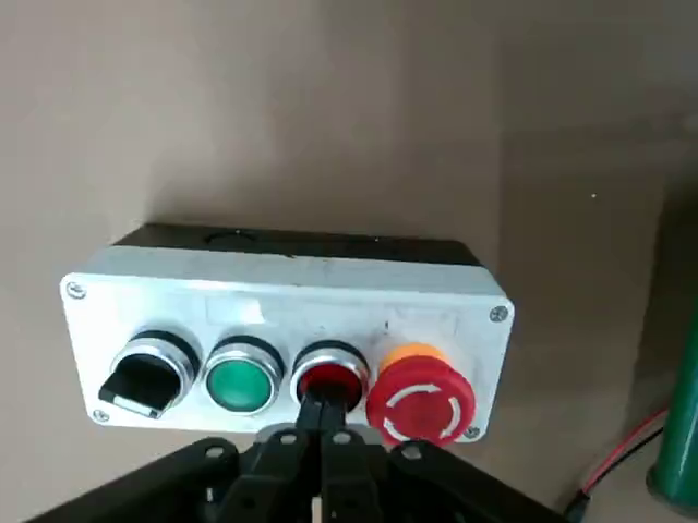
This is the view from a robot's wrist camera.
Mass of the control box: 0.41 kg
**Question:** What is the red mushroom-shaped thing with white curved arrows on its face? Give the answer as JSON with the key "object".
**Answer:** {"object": "emergency stop button"}

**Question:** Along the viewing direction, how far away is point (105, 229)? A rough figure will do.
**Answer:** The depth is 21 cm.

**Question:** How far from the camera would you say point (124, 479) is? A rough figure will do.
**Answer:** Looks like 9 cm.

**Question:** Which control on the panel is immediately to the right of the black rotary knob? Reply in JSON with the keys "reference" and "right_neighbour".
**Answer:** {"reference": "black rotary knob", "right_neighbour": "green push button"}

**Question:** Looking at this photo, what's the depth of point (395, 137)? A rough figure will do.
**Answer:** Around 20 cm.

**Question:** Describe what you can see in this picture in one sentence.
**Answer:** A grey control box with a black selector knob, a green button, a red button and a red emergency stop sits on a plain brownish surface, with your black gripper reaching in front of it and a green object and some wires at the right.

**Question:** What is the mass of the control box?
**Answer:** 0.41 kg

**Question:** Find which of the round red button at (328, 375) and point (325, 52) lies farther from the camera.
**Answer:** Point (325, 52).

